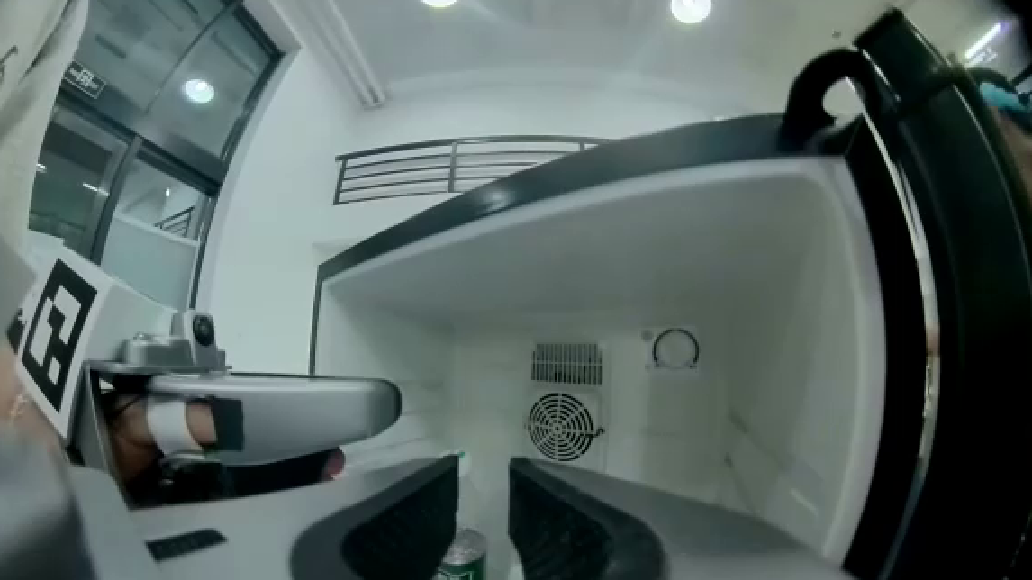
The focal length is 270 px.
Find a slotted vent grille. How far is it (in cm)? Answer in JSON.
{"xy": [557, 362], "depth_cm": 32.1}
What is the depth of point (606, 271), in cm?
17.2
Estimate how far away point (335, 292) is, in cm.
27.0
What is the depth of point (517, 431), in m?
0.342
